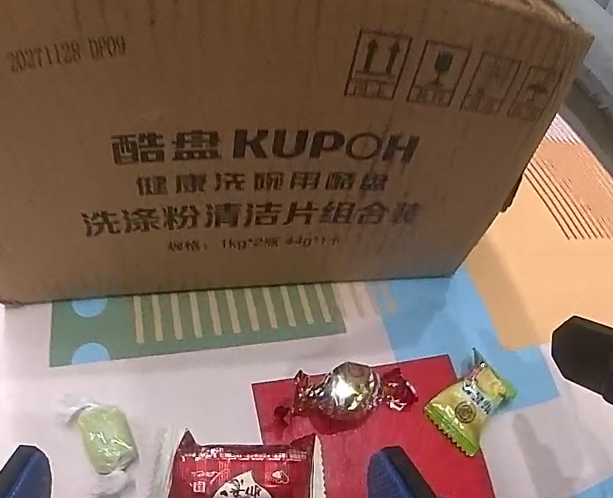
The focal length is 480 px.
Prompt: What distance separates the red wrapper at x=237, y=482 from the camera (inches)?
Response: About 5.7 inches.

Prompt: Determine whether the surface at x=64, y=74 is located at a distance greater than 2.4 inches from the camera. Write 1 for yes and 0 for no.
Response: 1

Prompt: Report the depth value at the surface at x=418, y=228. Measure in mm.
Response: About 205 millimeters.

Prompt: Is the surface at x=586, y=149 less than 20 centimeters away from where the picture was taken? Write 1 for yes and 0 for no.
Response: 0

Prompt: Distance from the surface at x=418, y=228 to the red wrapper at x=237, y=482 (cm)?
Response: About 12.8 centimeters.

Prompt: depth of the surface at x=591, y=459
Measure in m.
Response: About 0.196 meters.

